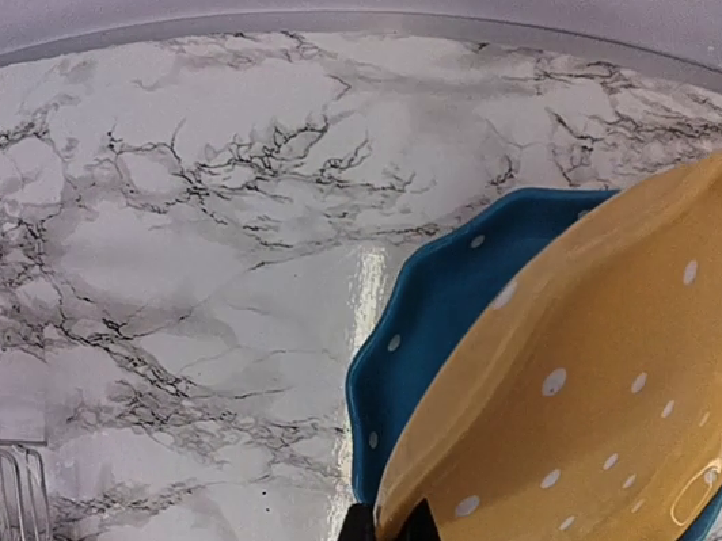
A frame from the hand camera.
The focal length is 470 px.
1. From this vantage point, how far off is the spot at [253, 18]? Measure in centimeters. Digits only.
26.7
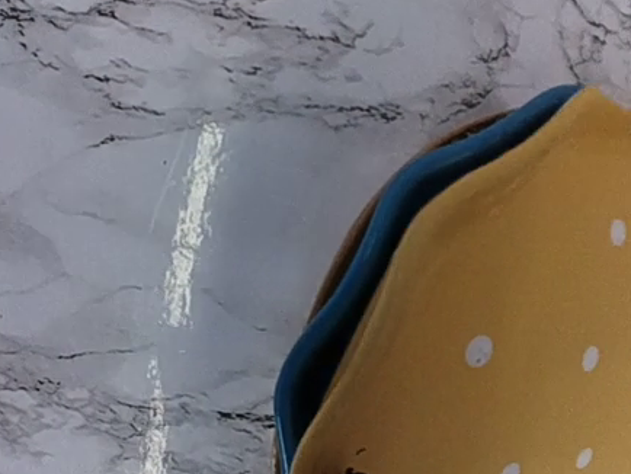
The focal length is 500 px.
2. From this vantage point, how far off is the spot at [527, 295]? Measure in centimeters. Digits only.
11.1
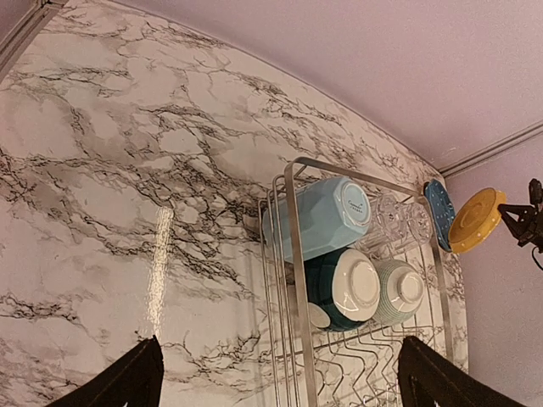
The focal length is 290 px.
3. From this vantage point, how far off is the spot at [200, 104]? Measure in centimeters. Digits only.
38.4
